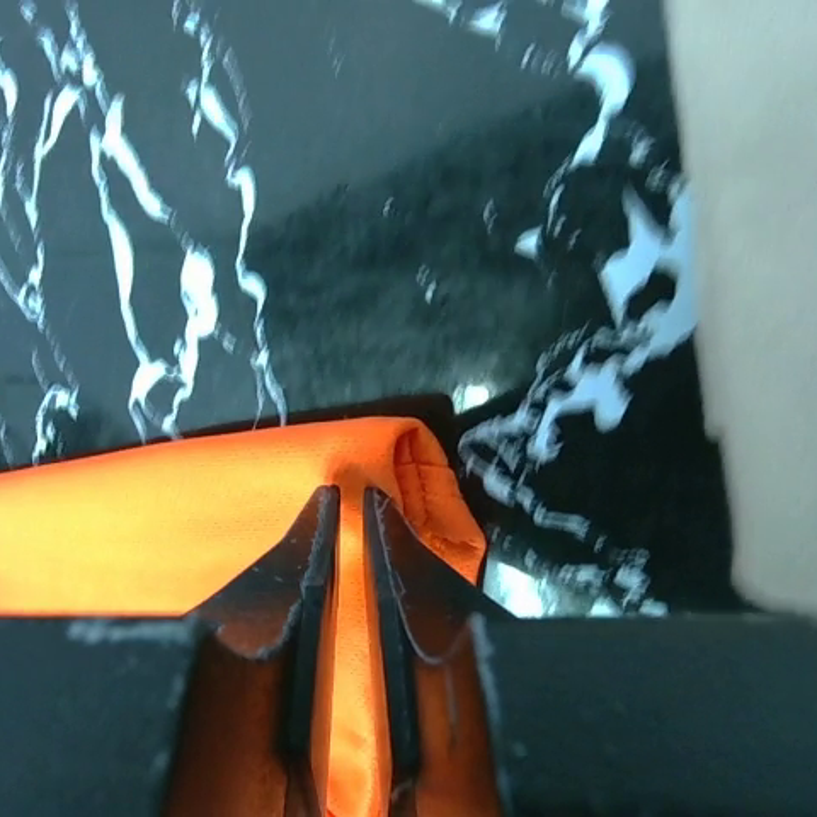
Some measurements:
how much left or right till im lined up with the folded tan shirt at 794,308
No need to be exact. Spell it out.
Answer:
Seven centimetres to the right.
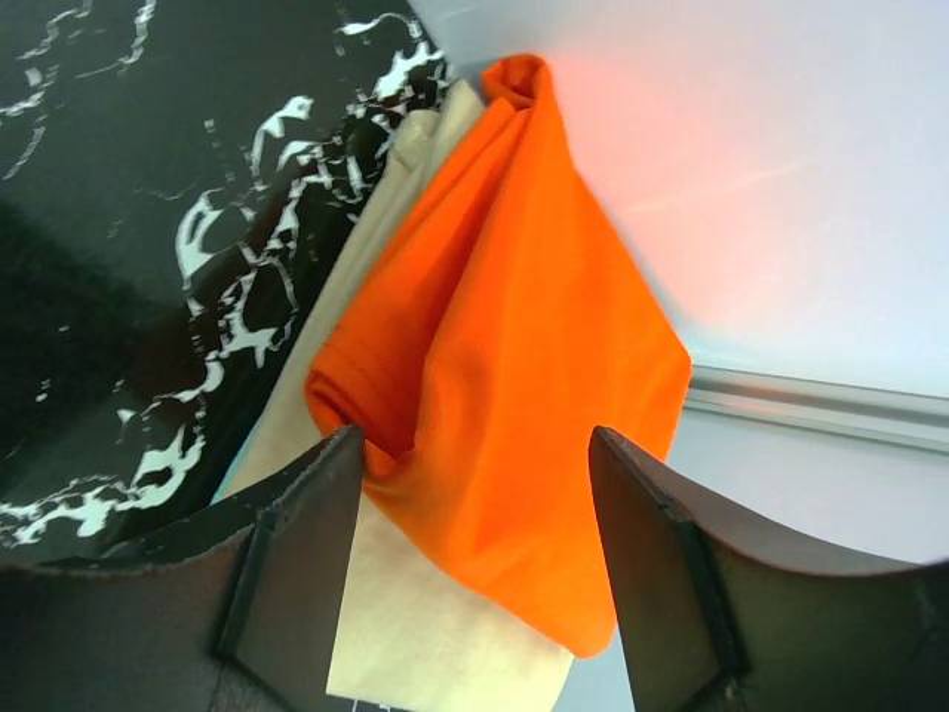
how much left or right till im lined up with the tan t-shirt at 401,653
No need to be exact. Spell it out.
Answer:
Three centimetres to the left.
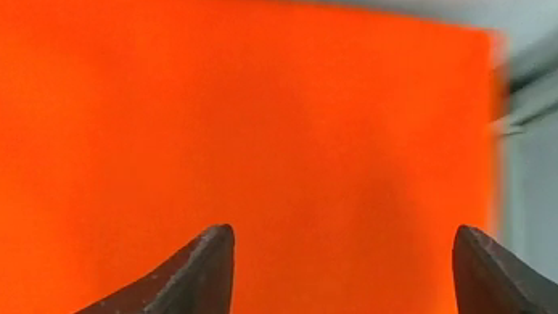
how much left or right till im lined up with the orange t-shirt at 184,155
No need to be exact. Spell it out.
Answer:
Six centimetres to the left.
